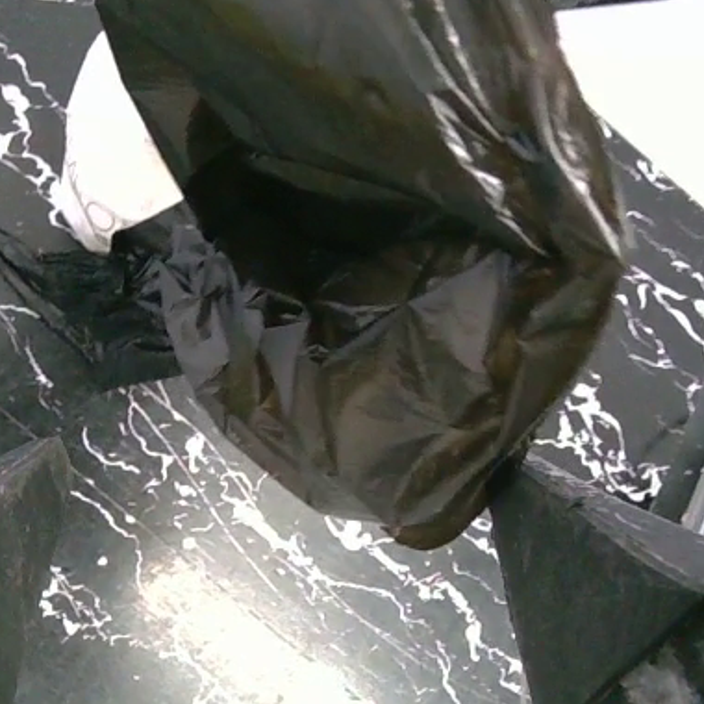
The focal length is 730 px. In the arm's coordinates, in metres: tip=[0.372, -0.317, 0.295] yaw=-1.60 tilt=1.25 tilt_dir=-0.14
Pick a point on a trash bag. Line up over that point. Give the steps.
Trash bag: pixel (358, 39)
Going straight down, the gripper lands at: (271, 459)
Error right in the picture ~ -0.010 m, ignoring height (the point only appears right of the landing spot because of the viewpoint)
Error up in the picture ~ 0.041 m
Picture right, in the arm's axes = (cos(yaw), sin(yaw)) = (cos(-1.60), sin(-1.60)) = (-0.029, -1.000)
Picture up, in the arm's axes = (-sin(yaw), cos(yaw)) = (1.000, -0.029)
Move = error right * picture right + error up * picture up = -0.010 * (-0.029, -1.000) + 0.041 * (1.000, -0.029) = (0.041, 0.009) m
Target = tip + move = (0.372, -0.317) + (0.041, 0.009) = (0.413, -0.308) m
Distance to move = sqrt(0.041**2 + 0.009**2) = 0.042 m
Lined up to begin with (within 0.02 m)? 0.042 >= 0.02, so no
